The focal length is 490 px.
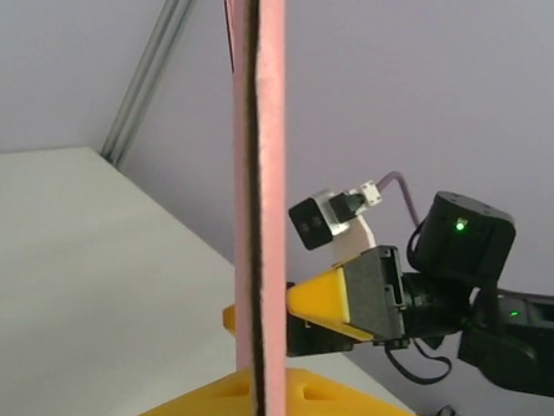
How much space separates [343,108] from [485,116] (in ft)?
0.66

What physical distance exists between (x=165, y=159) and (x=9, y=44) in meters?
0.35

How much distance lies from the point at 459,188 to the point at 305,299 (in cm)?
49.6

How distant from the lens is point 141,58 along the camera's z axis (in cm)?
85.3

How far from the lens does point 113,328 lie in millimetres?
549

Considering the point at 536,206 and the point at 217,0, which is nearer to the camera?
the point at 536,206

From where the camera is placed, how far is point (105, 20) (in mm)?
721

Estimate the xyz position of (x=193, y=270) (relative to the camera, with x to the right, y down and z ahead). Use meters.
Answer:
(-0.127, 0.094, 0.735)

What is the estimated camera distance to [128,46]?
80.0cm

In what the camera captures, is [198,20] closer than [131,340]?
No

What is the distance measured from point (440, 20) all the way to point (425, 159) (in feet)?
0.63

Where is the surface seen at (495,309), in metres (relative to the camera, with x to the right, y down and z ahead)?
(0.155, 0.072, 0.348)

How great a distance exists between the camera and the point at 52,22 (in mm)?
641

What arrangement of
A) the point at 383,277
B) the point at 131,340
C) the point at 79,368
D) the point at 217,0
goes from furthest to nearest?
the point at 217,0, the point at 131,340, the point at 79,368, the point at 383,277

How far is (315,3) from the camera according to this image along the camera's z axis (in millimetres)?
734

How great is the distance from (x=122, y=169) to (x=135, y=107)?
0.13 metres

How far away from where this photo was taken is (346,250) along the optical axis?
1.233 feet

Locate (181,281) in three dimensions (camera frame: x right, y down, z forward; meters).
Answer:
(-0.138, 0.106, 0.698)

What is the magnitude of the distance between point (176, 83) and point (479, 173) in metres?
0.53

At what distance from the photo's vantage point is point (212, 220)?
34.92 inches

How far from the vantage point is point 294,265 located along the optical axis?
85.0cm

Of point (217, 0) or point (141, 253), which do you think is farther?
point (217, 0)

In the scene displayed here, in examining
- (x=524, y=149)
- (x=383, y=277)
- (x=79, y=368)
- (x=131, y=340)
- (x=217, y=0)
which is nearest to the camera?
(x=383, y=277)
